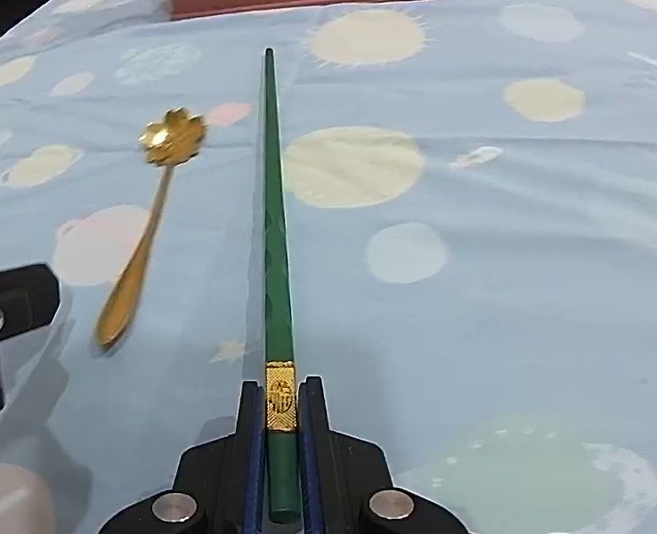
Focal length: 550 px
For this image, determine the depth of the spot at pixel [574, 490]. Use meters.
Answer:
I'd say 0.112 m.
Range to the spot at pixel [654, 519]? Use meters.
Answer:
0.102 m.
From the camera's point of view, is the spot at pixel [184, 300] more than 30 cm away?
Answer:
no
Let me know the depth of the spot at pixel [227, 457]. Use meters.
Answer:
Approximately 0.092 m.
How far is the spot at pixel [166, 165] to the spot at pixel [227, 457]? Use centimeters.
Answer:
approx 15.6 cm
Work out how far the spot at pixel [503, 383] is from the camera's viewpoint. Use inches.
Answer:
About 5.3 in from the camera.
